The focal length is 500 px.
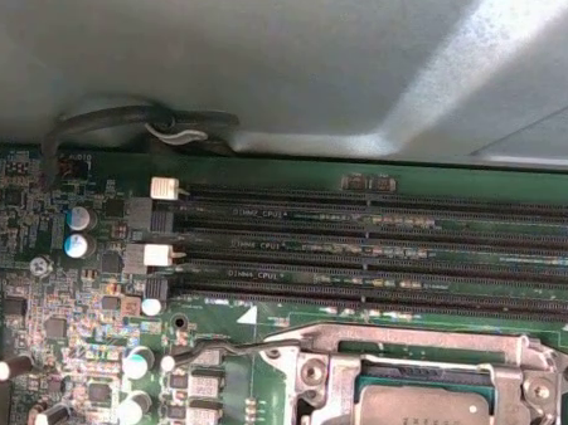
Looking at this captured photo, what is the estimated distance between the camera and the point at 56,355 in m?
0.165

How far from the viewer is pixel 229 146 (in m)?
0.167

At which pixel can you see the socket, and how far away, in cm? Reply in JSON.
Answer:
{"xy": [340, 386], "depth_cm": 15.5}

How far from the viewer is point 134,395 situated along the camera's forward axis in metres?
0.158

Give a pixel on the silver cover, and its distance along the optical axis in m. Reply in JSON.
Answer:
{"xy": [412, 346], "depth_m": 0.162}

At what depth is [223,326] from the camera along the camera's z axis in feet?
0.539

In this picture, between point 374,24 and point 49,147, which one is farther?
point 49,147

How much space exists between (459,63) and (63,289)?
142mm

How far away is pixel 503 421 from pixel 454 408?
1.5cm

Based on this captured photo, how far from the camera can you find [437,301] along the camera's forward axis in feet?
0.530

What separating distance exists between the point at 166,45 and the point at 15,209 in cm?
11.1

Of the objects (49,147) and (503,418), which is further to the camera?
(503,418)

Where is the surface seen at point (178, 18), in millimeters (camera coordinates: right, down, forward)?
(-17, -31, 78)

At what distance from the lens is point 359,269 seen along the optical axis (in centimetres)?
16.3

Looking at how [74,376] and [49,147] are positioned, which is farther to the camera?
[74,376]

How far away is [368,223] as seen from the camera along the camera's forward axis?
0.164m

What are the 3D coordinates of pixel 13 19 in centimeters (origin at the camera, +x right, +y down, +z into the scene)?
(-4.4, -3.1, 7.8)

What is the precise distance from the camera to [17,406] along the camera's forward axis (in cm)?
16.4

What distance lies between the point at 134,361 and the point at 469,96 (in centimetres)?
12.3
